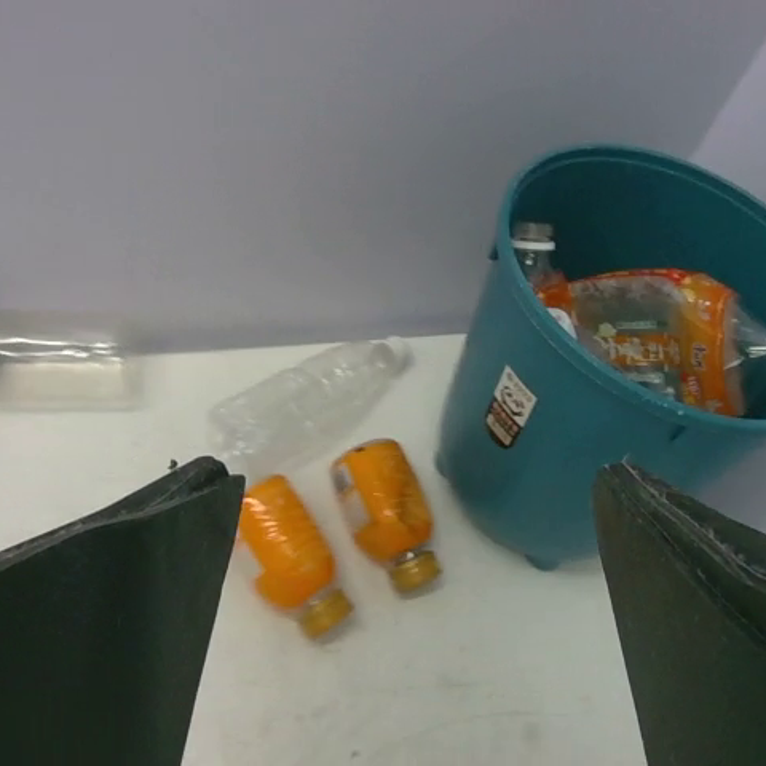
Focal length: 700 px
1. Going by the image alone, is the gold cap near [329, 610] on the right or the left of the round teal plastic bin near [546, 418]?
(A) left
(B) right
A
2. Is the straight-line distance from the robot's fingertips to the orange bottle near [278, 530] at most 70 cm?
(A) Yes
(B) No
A
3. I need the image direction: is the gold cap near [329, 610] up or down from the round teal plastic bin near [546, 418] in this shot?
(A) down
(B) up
A
